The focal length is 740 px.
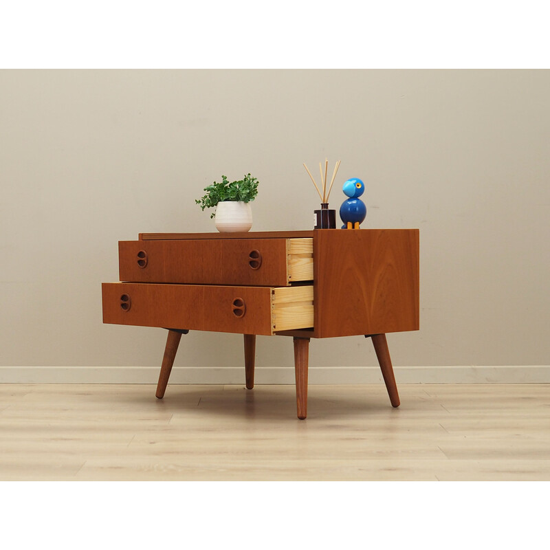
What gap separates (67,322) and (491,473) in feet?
5.71

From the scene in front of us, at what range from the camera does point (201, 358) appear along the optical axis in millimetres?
2760

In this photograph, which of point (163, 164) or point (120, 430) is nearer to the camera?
point (120, 430)

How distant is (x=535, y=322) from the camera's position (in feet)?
9.09

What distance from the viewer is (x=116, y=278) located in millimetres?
2791

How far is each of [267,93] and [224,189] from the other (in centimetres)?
54

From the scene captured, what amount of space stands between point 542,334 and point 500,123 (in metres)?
0.80

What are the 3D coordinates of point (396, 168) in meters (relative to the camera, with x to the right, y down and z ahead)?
(0.45, -0.39, 2.74)

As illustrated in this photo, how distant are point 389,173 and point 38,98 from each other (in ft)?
4.38

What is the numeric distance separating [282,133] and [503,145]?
32.5 inches

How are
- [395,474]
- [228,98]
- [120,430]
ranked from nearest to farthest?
[395,474]
[120,430]
[228,98]

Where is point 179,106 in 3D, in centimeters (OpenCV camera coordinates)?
(-36, -62, 275)

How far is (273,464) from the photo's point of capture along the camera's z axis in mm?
1665

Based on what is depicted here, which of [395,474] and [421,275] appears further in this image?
[421,275]

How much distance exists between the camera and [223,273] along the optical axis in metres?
2.17

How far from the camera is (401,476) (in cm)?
158

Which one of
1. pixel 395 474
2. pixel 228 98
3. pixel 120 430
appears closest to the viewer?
pixel 395 474

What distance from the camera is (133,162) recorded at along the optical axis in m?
2.76

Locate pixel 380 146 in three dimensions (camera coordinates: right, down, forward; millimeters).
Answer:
(390, -474, 2742)

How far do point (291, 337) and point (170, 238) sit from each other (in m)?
0.62

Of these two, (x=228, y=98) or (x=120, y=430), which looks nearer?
(x=120, y=430)

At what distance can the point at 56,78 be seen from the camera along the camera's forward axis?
2.76 metres

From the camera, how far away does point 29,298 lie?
2.79 metres
